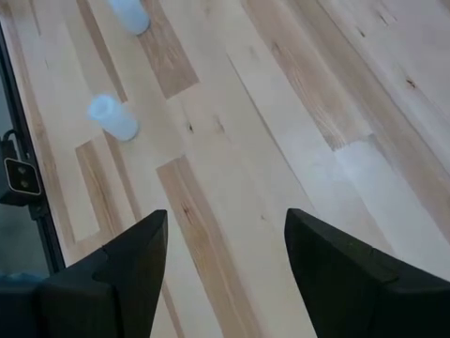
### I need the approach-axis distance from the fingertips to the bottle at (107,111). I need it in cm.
21.8

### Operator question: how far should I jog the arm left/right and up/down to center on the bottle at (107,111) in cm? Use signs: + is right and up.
(-10.5, 0.4)

